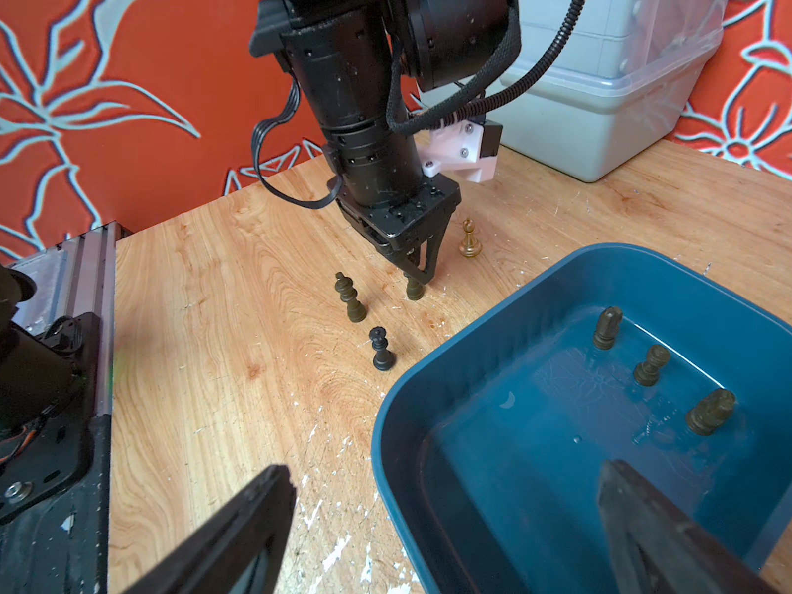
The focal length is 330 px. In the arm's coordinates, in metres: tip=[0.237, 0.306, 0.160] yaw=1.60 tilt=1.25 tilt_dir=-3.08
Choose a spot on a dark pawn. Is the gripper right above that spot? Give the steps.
Dark pawn: pixel (384, 360)
Going straight down, the gripper lands at: (471, 566)
Gap right in the image ≈ -0.070 m
Gap up in the image ≈ 0.134 m
Image right, in the arm's axes = (cos(yaw), sin(yaw)) = (cos(1.60), sin(1.60)) = (-0.029, 1.000)
Image up, in the arm's axes = (-sin(yaw), cos(yaw)) = (-1.000, -0.029)
Move = gap right × image right + gap up × image up = -0.070 × (-0.029, 1.000) + 0.134 × (-1.000, -0.029) = (-0.132, -0.074) m
New position = tip + move = (0.237, 0.306) + (-0.132, -0.074) = (0.105, 0.232) m
Length of the move = √((-0.132)² + (-0.074)²) = 0.151 m
Lined up (within 0.02 m)? 0.151 ≥ 0.02, so no
